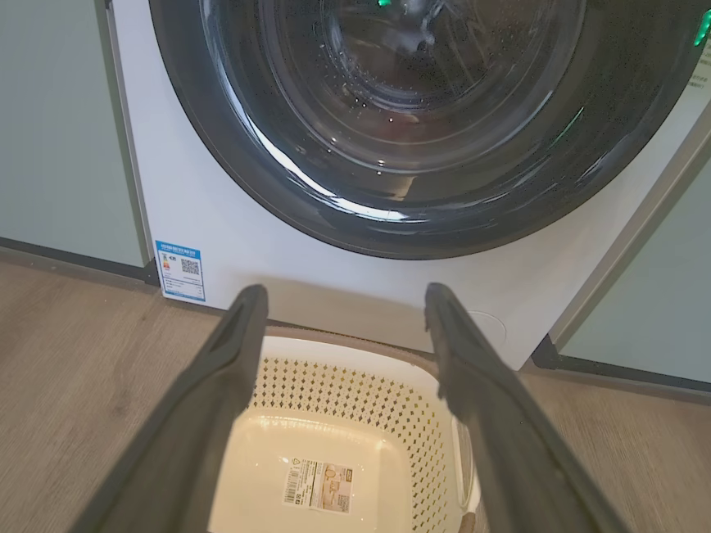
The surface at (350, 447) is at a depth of 55.6 cm.
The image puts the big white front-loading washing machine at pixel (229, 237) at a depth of 56.7 cm.
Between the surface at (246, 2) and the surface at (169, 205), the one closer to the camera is the surface at (246, 2).
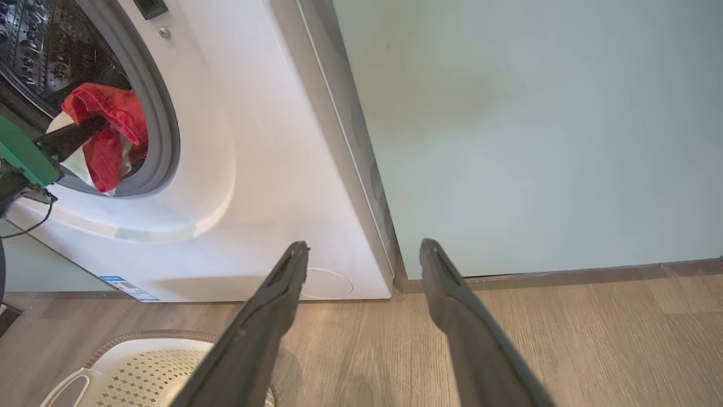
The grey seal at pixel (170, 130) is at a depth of 28.6 cm.
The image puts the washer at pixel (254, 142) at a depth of 26.2 cm.
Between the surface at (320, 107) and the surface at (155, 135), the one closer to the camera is the surface at (320, 107).
